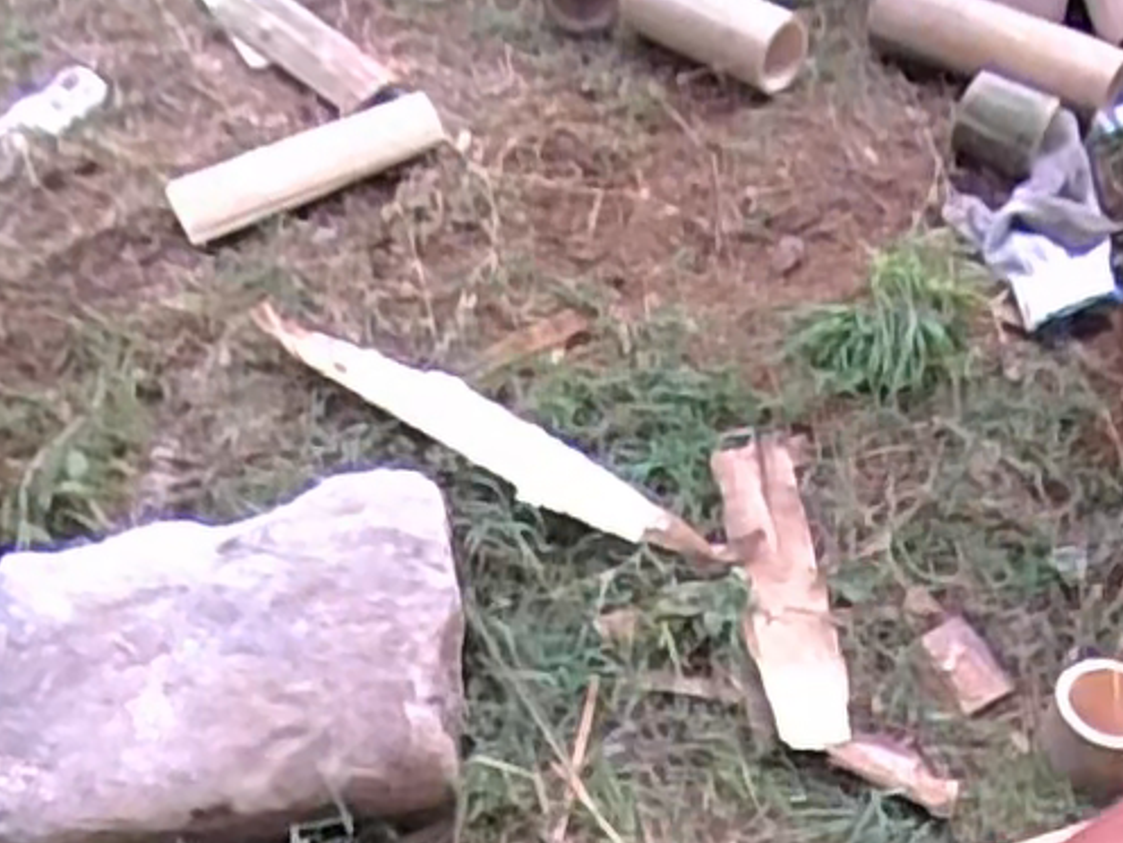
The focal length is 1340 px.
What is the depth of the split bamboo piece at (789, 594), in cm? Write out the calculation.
Edge pixels: (742, 443), (821, 753)
Actual span ≈ 19.5 cm
Span in the image = √((821 − 742)² + (753 − 443)²) = 320 px
Depth = focal length × actual span ÷ span in the image = 1340 × 19.5 ÷ 320 = 81.7 cm
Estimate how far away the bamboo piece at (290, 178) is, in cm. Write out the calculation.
Edge pixels: (175, 217), (439, 112)
Actual span ≈ 20.7 cm
Span in the image = √((439 − 175)² + (217 − 112)²) = 284 px
Depth = focal length × actual span ÷ span in the image = 1340 × 20.7 ÷ 284 = 97.7 cm
